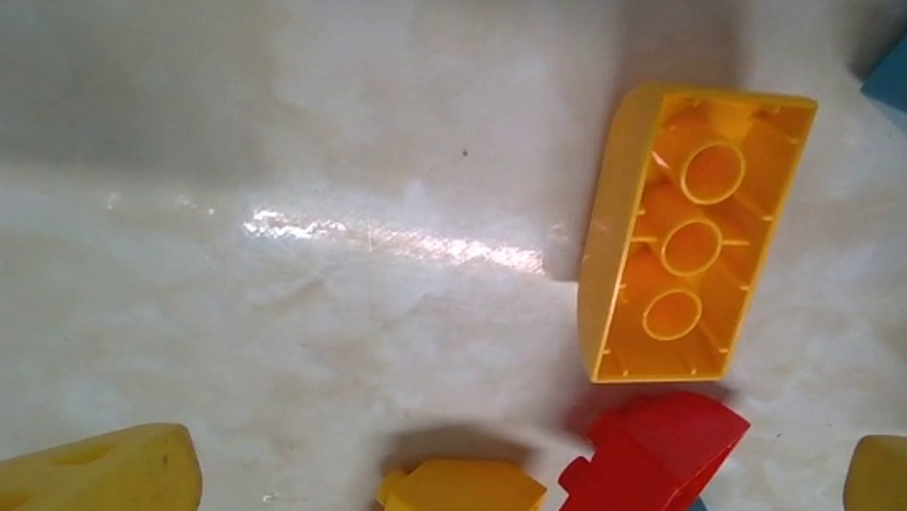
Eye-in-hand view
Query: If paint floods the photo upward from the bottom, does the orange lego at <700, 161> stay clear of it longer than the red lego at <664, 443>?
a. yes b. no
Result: a
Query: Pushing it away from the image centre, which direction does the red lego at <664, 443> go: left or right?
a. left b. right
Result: b
